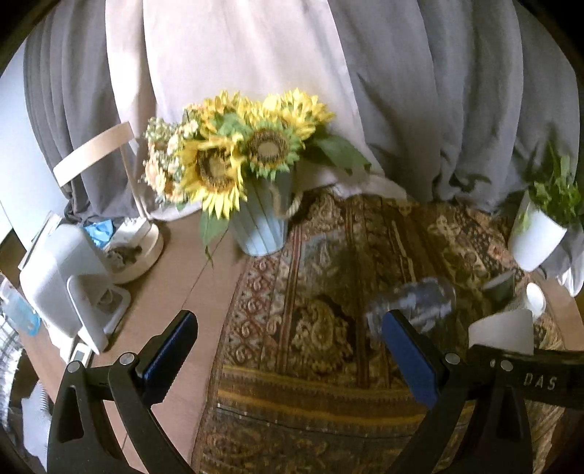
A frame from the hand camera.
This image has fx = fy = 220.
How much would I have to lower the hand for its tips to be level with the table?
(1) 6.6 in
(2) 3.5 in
1
